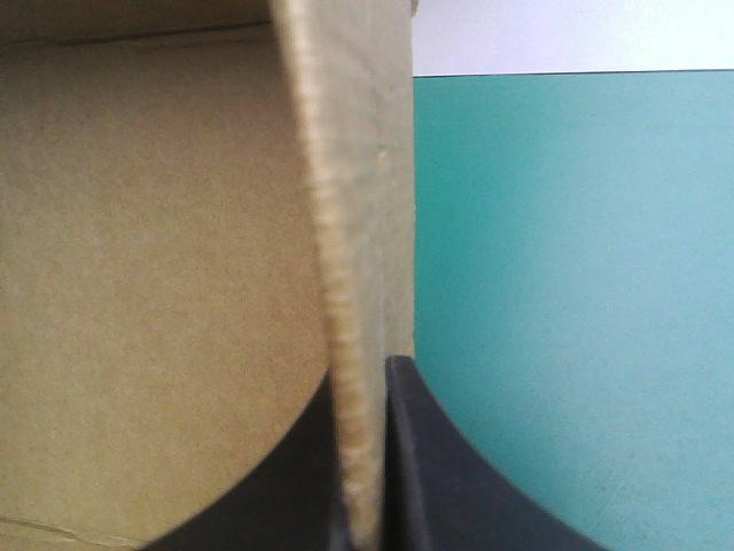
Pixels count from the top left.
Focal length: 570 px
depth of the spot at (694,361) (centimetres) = 32.6
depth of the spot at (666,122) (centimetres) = 40.2
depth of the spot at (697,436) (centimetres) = 30.8
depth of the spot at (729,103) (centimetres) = 39.2
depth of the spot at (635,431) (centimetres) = 32.0
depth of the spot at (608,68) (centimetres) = 44.0
